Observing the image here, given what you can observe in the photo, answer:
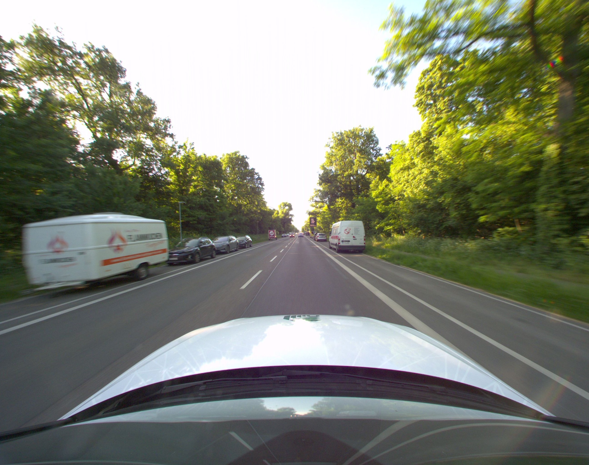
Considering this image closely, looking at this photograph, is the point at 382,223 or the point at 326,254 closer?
the point at 326,254

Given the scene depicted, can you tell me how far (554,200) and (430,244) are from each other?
6982mm

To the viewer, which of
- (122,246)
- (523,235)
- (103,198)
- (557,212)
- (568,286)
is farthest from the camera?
(103,198)

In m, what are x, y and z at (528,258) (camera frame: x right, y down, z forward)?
(10.32, 1.19, 9.91)

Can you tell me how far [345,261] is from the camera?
38.9 feet

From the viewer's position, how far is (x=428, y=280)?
23.0 feet

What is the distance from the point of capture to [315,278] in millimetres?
7409

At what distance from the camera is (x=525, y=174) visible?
39.1ft

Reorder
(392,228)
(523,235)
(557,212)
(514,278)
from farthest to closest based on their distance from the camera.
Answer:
(392,228), (523,235), (557,212), (514,278)

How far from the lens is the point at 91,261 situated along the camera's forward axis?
255 inches

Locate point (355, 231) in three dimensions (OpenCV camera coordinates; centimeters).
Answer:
(419, -1, 1628)

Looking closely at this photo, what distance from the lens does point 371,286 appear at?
6.24 m

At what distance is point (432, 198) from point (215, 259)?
16.2m

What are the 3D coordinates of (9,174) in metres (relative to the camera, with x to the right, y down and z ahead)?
(-10.98, -2.12, 8.36)

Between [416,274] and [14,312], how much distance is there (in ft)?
36.9

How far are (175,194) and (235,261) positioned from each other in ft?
71.8

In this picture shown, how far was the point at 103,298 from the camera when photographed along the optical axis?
233 inches

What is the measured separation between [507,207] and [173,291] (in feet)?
53.5

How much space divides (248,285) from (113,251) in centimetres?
457

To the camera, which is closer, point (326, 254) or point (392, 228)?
point (326, 254)

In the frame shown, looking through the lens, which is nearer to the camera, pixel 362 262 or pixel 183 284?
pixel 183 284

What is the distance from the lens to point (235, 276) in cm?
794

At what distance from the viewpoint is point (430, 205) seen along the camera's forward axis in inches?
638
